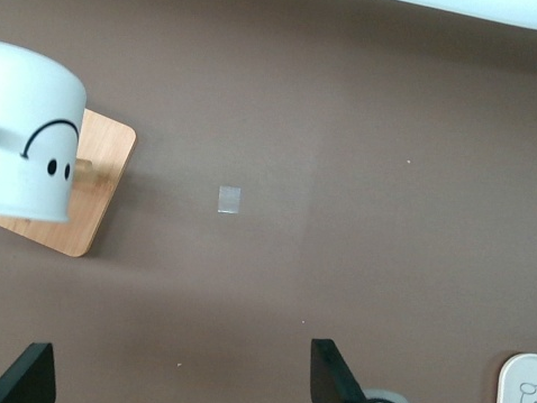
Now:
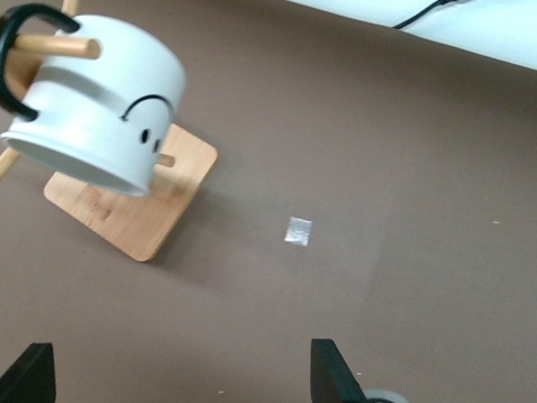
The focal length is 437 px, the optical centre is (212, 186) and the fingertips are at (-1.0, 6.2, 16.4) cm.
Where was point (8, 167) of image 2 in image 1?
out of view
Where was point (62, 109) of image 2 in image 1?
out of view
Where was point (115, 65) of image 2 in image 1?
[1, 100]
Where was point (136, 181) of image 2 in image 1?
[54, 216]
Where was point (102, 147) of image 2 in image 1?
[8, 193]
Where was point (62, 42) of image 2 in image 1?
out of view
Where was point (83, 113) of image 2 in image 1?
out of view
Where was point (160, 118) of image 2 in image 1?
[66, 143]
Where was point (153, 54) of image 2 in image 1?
[43, 74]
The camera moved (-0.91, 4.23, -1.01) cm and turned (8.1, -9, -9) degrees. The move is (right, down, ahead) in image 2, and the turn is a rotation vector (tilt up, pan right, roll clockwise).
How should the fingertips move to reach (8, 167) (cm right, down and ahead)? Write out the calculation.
In image 1: out of view, so can't triangulate
Depth: about 29.5 cm
Right of the camera = (x - centre x) * depth / focal length = (8 - 212) * 29.5 / 437 = -13.8 cm
Down from the camera = (y - centre y) * depth / focal length = (167 - 186) * 29.5 / 437 = -1.3 cm
Offset = (right, down, depth) - fingertips = (-13.8, -1.3, 29.5) - (-1.0, 6.2, 16.4) = (-12.8, -7.5, 13.1) cm
Would closing now pinch that exact spot? no
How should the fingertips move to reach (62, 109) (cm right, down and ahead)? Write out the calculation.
In image 1: out of view, so can't triangulate
Depth: about 23.6 cm
Right of the camera = (x - centre x) * depth / focal length = (62 - 212) * 23.6 / 437 = -8.1 cm
Down from the camera = (y - centre y) * depth / focal length = (109 - 186) * 23.6 / 437 = -4.2 cm
Offset = (right, down, depth) - fingertips = (-8.1, -4.2, 23.6) - (-1.0, 6.2, 16.4) = (-7.1, -10.4, 7.2) cm
Would closing now pinch that exact spot? no
